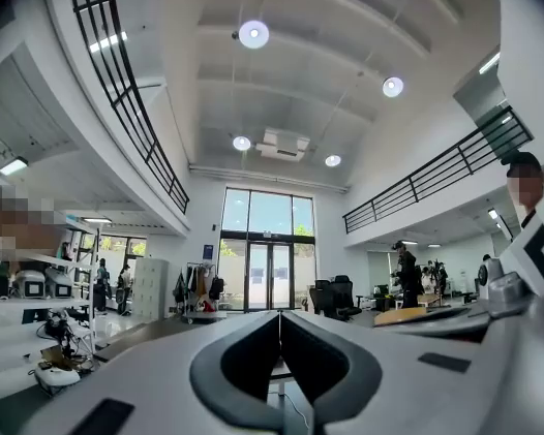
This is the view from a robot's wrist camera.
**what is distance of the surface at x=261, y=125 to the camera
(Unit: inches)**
205 in.

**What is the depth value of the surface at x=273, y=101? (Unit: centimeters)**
446 cm.

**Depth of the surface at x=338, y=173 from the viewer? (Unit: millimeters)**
7070 mm.

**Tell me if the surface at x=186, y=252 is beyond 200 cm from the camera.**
Yes.

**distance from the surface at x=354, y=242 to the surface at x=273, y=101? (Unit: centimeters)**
580 cm.

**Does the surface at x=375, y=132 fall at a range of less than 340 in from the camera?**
Yes.

